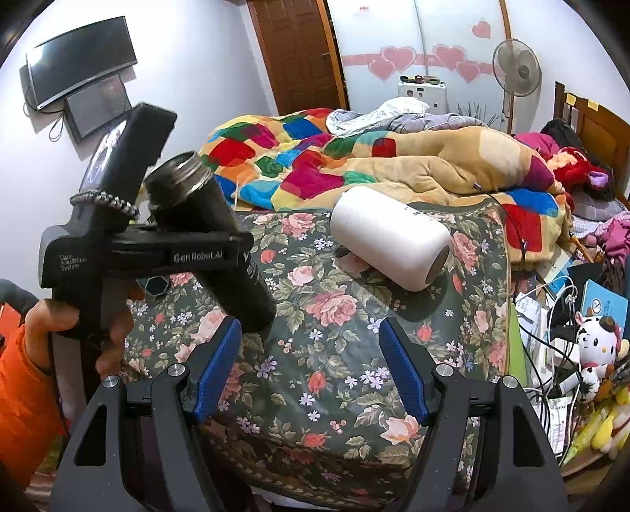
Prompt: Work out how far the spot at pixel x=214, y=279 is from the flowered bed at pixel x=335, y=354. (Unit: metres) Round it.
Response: I get 0.14 m.

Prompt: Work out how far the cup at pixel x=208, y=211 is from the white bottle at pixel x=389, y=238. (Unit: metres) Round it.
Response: I get 0.17 m.

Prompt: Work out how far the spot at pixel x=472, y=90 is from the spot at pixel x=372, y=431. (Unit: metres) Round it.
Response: I get 2.21 m.

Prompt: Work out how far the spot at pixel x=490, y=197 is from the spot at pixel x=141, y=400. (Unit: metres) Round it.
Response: I get 0.66 m.

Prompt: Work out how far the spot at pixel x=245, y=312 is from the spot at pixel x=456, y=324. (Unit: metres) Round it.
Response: I get 0.23 m.

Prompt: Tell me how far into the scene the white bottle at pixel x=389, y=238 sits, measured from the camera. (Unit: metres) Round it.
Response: Close to 0.24 m.

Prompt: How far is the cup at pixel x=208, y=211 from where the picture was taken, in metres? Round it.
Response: Roughly 0.17 m from the viewpoint.

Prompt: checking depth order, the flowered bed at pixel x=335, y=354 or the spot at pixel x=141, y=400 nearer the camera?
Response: Closer: the spot at pixel x=141, y=400

